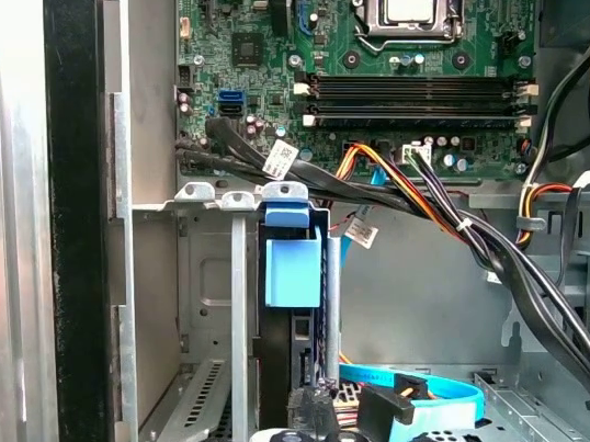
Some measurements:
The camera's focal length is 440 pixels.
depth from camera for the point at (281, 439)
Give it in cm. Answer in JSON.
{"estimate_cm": 11.4}
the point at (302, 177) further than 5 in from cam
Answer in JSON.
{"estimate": true}
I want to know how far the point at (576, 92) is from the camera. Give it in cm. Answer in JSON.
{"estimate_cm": 30.7}
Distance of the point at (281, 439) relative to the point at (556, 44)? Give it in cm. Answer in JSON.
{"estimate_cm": 32.2}
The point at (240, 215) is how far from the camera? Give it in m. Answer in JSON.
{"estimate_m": 0.167}
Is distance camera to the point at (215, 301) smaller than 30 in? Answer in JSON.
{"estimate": true}
